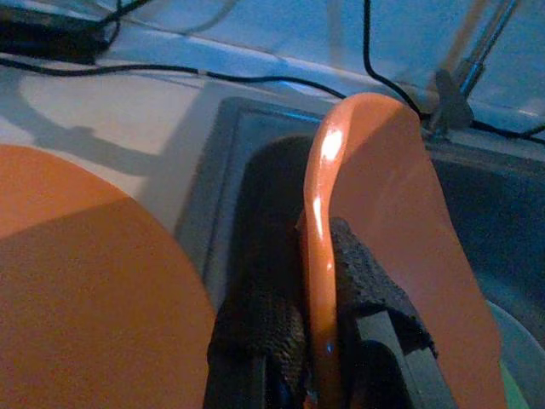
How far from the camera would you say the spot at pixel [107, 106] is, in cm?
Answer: 31 cm.
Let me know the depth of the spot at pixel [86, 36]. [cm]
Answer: 35 cm.
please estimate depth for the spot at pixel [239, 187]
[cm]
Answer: 26 cm.
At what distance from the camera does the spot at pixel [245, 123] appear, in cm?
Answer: 33 cm.
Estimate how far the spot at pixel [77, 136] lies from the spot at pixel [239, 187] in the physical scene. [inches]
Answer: 5 in.
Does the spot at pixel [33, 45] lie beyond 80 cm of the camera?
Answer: No.
